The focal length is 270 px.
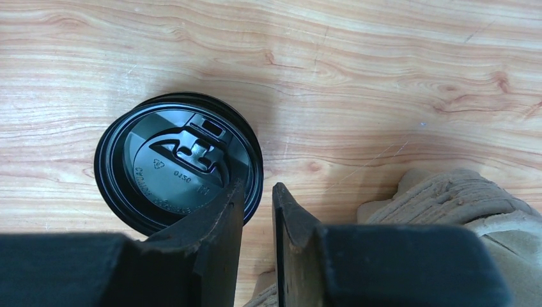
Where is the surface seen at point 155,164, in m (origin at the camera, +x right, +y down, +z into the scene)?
(-0.065, 0.007, 0.159)

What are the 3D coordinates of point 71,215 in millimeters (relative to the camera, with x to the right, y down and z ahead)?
(-145, 47, 200)

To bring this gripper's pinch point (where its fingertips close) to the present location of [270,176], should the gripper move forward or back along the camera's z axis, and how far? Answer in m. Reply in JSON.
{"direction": "forward", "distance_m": 0.053}

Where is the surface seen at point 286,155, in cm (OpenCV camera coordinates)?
(1.3, 0.2, 19.6)

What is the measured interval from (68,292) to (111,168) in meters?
0.14

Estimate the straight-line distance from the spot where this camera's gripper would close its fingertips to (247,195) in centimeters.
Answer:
1.8

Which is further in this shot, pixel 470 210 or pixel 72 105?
pixel 72 105

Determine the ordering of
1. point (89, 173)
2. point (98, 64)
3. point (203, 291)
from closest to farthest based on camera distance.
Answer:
point (203, 291) < point (98, 64) < point (89, 173)

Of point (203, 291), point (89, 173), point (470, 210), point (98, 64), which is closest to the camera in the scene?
point (203, 291)

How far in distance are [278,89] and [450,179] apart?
11.4 centimetres

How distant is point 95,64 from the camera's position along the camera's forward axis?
6.28 inches

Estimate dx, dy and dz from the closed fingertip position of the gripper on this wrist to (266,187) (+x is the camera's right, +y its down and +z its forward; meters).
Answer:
(0.005, 0.009, 0.057)

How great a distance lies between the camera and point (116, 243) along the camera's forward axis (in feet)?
0.12

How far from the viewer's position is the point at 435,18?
0.17 meters

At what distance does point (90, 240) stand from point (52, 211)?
0.704 ft

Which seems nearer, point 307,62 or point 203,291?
point 203,291

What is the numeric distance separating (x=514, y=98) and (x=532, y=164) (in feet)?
0.22

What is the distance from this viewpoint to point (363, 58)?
0.565ft

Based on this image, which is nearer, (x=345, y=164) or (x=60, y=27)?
(x=60, y=27)

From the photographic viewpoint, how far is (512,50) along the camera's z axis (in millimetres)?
179

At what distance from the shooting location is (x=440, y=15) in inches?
6.51

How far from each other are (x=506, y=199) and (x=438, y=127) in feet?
0.25

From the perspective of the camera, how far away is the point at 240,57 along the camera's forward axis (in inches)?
6.50

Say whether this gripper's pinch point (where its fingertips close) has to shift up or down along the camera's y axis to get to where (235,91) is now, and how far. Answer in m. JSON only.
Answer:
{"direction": "up", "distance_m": 0.056}

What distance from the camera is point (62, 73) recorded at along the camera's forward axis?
0.16 metres

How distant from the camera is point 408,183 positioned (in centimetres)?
20.1

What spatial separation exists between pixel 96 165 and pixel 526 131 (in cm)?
29.7
